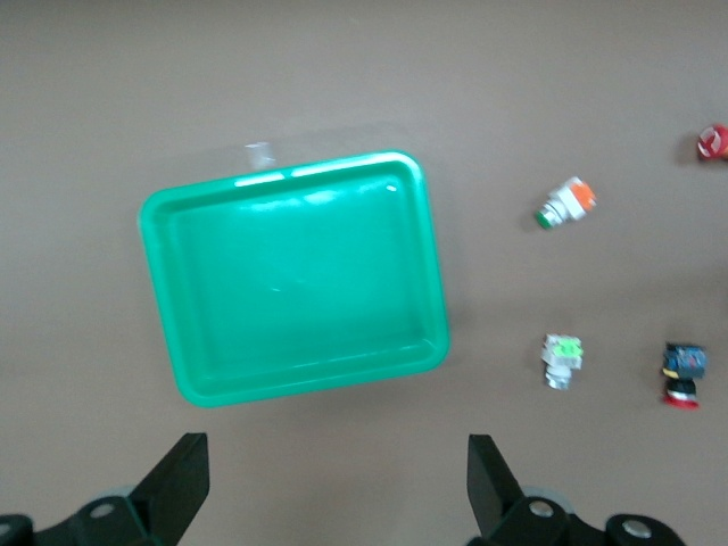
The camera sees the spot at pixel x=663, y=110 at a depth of 52 cm.
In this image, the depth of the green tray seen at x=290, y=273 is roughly 54 cm.
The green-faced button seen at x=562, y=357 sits 54 cm from the camera.
